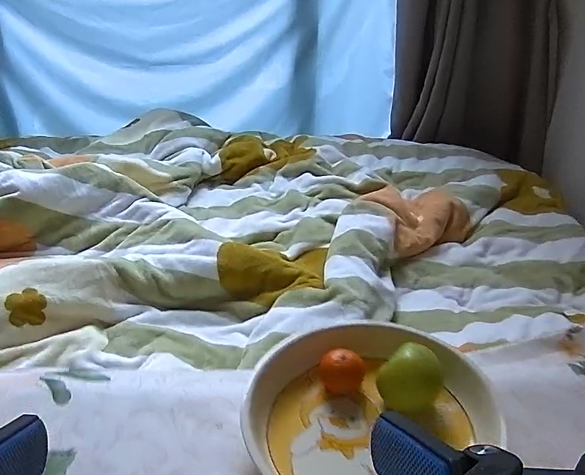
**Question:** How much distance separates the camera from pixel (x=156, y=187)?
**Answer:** Estimated at 40.6 inches.

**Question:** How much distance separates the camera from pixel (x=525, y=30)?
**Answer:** Estimated at 50.7 inches.

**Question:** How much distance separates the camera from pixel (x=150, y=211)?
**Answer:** Estimated at 36.3 inches.

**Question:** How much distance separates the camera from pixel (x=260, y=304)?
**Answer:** Estimated at 30.0 inches.

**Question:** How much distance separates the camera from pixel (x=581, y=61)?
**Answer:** Estimated at 45.3 inches.

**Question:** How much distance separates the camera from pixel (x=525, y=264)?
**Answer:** Estimated at 35.2 inches.

